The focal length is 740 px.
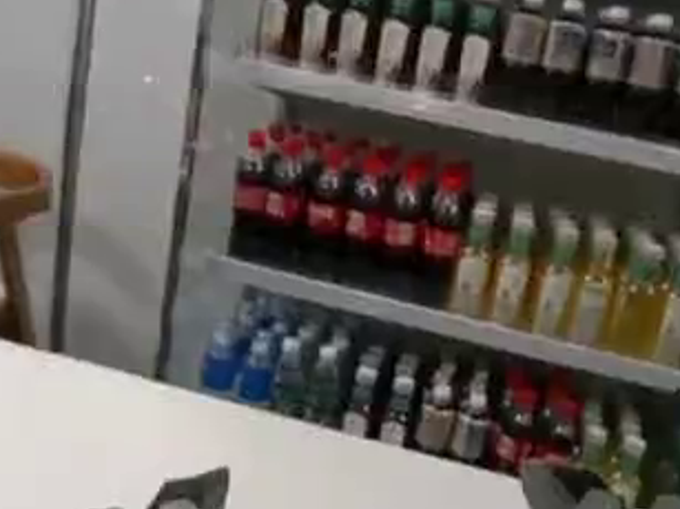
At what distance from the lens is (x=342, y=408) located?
1403 millimetres

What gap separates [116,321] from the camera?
7.005 ft

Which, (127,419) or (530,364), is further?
(530,364)

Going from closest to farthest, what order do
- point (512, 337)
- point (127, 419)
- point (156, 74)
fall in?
point (127, 419), point (512, 337), point (156, 74)

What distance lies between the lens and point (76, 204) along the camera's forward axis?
2.11 meters

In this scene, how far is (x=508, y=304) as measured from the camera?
1.30 meters

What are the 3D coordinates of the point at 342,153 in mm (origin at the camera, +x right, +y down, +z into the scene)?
(5, -183, 1384)

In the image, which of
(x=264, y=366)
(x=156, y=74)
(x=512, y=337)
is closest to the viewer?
(x=512, y=337)

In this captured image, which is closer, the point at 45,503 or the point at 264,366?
the point at 45,503

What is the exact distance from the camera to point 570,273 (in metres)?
1.27

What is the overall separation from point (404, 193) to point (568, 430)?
20.36 inches

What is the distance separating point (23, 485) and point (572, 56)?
3.586ft

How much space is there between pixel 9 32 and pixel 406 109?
1339 mm

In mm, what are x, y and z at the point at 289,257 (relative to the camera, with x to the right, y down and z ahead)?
(-96, 9, 1401)

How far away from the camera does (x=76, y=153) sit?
6.813 ft

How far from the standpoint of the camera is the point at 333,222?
1350mm

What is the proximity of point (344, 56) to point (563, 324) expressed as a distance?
0.61 metres

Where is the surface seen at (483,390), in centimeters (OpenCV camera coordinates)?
(27.7, 26.3, 138.8)

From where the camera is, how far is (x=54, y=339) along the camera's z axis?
84.63 inches

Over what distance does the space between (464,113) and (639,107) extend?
0.30 metres

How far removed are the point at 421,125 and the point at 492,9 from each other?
372 millimetres

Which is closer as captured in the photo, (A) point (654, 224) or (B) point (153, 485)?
(B) point (153, 485)

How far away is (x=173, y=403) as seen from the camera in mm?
610
